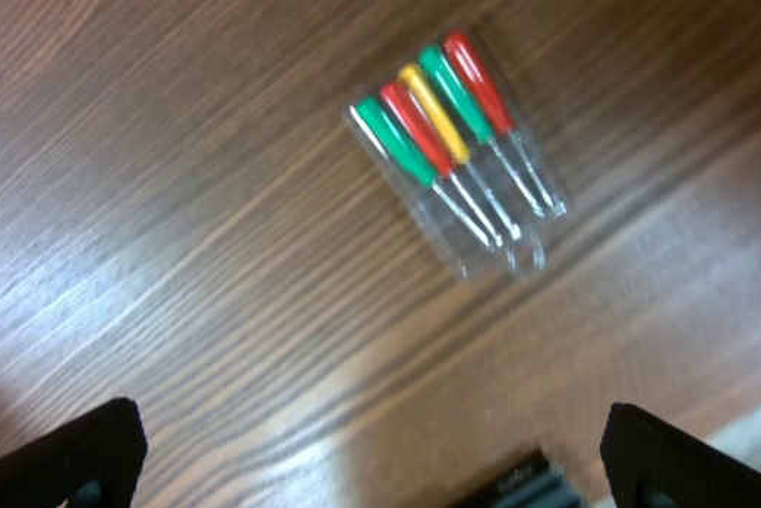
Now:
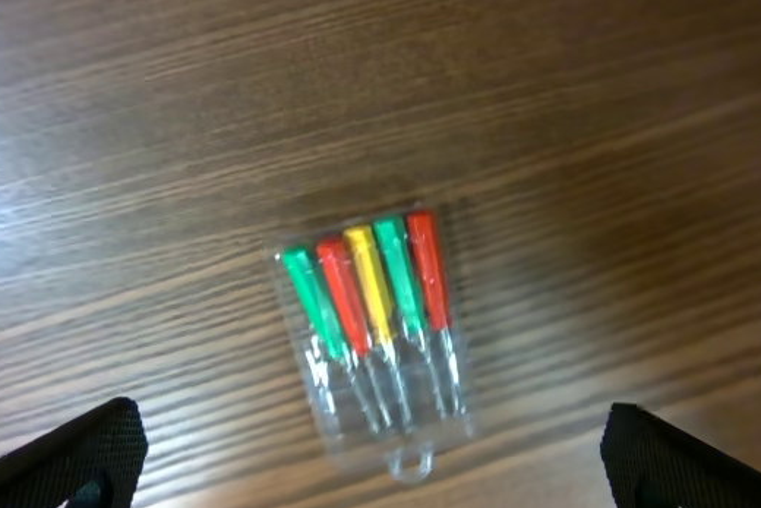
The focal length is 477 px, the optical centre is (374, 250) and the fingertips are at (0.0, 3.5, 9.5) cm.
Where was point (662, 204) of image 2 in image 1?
out of view
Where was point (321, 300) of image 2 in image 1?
[402, 140]
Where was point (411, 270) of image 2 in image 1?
[464, 87]
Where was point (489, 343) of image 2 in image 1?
[557, 133]
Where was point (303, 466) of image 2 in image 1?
[440, 299]
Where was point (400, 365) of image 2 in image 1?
[485, 179]
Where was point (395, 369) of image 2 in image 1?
[483, 184]
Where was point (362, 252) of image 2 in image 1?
[417, 86]
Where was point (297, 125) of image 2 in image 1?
[331, 10]
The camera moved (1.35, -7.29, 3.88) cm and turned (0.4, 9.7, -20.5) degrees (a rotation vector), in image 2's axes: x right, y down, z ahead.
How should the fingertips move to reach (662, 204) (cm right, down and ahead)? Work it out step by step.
In image 1: out of view, so can't triangulate
Depth ≈ 21.0 cm
Right of the camera = (x − centre x) × depth ÷ focal length = (662 − 374) × 21.0 ÷ 477 = 12.7 cm
Down from the camera = (y − centre y) × depth ÷ focal length = (204 − 250) × 21.0 ÷ 477 = -2.0 cm
Offset = (right, down, depth) − fingertips = (12.7, -2.0, 21.0) − (0.0, 3.5, 9.5) = (12.7, -5.5, 11.5) cm
Between the fingers? no
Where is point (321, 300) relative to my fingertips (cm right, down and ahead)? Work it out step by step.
In image 1: (402, 140)
Lens distortion: small
Without the rotation = (402, 140) rotated by (-0.4, -9.7, 20.5) degrees = (359, 146)
Shift in y = 146 − 300 = -154 px
Pixels from centre = 146 − 250 = -104 px
Depth = (focal length × move down − pixels from centre × move ahead) ÷ shift = (477 × (-7.29) − (-104) × 3.88) ÷ (-154) = (-3477.33 − (-403.52)) ÷ (-154) = -3073.81 ÷ (-154) = 20.0 cm
Right of the camera = (x − centre x) × depth ÷ focal length = (321 − 374) × 20.0 ÷ 477 = -2.2 cm
Down from the camera = (y − centre y) × depth ÷ focal length = (300 − 250) × 20.0 ÷ 477 = 2.1 cm
Offset = (right, down, depth) − fingertips = (-2.2, 2.1, 20.0) − (0.0, 3.5, 9.5) = (-2.2, -1.4, 10.5) cm
Between the fingers? no
